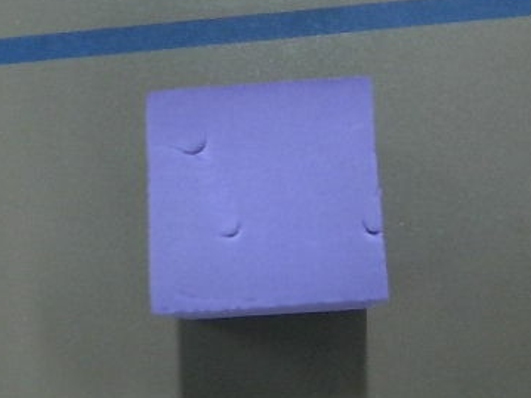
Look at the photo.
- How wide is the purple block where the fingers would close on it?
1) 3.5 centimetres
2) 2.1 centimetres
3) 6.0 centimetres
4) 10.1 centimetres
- 3
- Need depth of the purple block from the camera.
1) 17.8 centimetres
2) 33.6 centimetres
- 1
